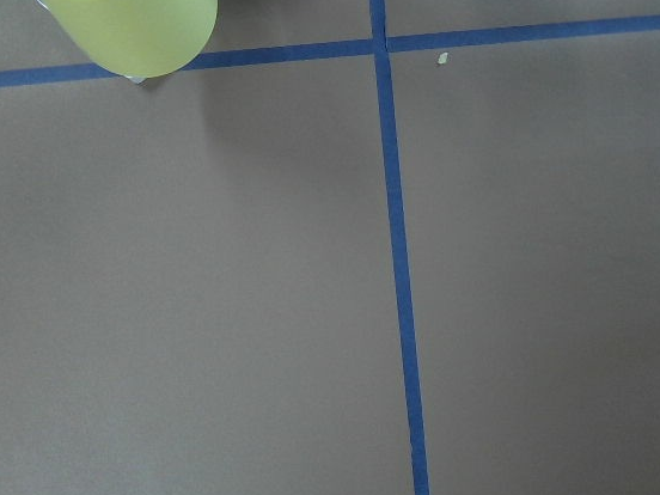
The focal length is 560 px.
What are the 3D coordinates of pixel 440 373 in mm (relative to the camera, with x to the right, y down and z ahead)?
(74, 84, 370)

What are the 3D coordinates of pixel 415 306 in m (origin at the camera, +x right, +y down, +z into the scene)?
(0.057, 0.039, 0.367)

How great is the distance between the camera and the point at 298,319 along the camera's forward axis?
36.6cm

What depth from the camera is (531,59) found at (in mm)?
360

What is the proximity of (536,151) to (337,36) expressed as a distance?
0.149 meters

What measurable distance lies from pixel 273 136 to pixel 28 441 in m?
0.256

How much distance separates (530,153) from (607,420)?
188 millimetres

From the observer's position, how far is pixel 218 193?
0.360 m

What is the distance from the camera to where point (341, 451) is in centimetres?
37.1

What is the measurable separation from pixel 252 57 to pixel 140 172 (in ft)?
0.337

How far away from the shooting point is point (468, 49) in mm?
359

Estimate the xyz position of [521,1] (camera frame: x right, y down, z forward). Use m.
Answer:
(0.124, -0.159, 0.358)

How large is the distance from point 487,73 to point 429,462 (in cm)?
26.0

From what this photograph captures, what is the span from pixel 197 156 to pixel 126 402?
0.167 metres

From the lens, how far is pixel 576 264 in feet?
1.205

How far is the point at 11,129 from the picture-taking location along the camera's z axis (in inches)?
13.98

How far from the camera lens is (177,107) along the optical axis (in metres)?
0.357

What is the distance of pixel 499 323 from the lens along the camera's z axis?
1.209 feet
